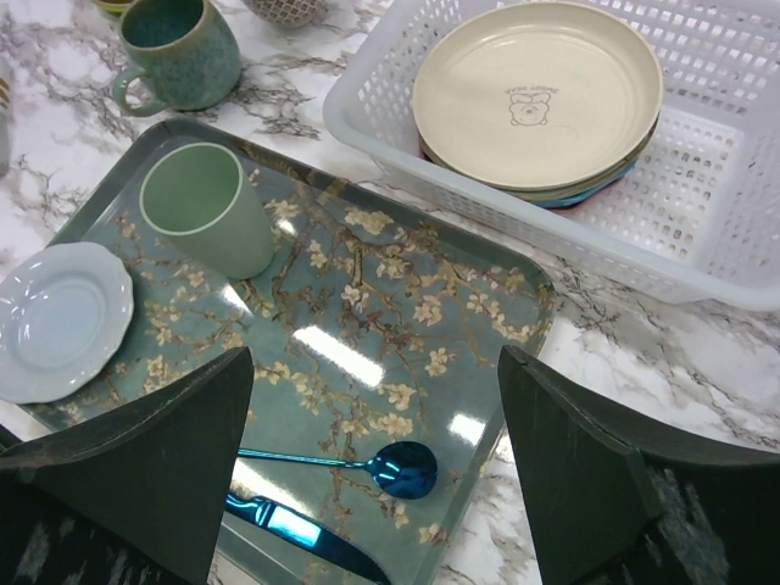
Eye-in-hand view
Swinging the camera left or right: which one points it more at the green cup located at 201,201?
Left
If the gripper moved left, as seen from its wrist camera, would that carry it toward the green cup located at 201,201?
Yes
